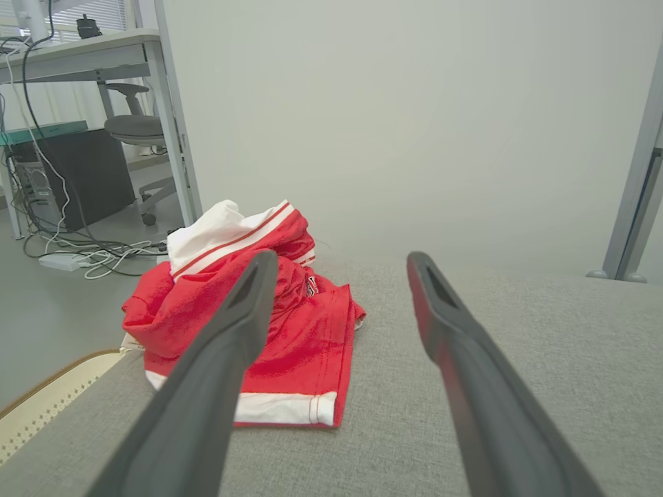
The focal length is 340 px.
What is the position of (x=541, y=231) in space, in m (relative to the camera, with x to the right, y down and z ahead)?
(0.424, -0.034, 0.654)

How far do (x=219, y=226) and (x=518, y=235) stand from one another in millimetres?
601

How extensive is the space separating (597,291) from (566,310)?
7.6cm

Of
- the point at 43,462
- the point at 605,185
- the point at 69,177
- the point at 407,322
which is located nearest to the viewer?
the point at 43,462

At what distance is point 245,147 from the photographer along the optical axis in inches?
32.07

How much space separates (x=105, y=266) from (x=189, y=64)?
3.011 feet

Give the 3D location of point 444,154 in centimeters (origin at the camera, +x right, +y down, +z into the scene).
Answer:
(22.7, -18.8, 66.1)

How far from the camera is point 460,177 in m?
0.67

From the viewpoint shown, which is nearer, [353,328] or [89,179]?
[353,328]

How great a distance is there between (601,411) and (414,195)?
543mm

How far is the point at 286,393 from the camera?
263 mm

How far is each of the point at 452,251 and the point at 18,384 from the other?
1083mm

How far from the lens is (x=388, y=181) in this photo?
72.5 centimetres

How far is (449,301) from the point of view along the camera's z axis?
0.269 ft

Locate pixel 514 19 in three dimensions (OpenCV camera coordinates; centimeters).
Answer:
(30.9, -38.9, 53.1)

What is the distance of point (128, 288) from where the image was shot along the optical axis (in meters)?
1.18

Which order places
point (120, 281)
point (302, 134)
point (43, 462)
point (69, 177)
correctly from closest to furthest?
point (43, 462)
point (302, 134)
point (120, 281)
point (69, 177)

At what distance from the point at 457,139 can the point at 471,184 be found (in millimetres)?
95

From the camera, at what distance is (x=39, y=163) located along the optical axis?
1.48 m

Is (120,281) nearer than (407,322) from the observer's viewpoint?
No

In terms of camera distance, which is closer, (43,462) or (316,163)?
(43,462)

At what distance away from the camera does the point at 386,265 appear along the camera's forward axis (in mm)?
467

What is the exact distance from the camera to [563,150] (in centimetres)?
58.2
